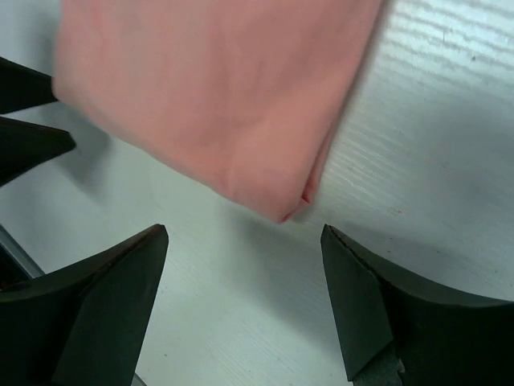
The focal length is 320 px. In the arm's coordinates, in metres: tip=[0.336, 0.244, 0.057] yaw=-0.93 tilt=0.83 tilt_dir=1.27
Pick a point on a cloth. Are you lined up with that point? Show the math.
Cloth: at (229, 88)
Going straight down, the gripper lands at: (266, 221)
Error right in the image ≈ -0.021 m
Error up in the image ≈ 0.067 m
Image right, in the arm's axes = (cos(yaw), sin(yaw)) = (cos(-0.93), sin(-0.93)) = (0.598, -0.802)
Image up, in the arm's axes = (-sin(yaw), cos(yaw)) = (0.802, 0.598)
Move = error right × image right + error up × image up = -0.021 × (0.598, -0.802) + 0.067 × (0.802, 0.598) = (0.041, 0.057) m
Goal = tip + move = (0.336, 0.244) + (0.041, 0.057) = (0.377, 0.301) m
Distance to move = √(0.041² + 0.057²) = 0.070 m
Lined up (within 0.02 m)? 0.070 ≥ 0.02, so no
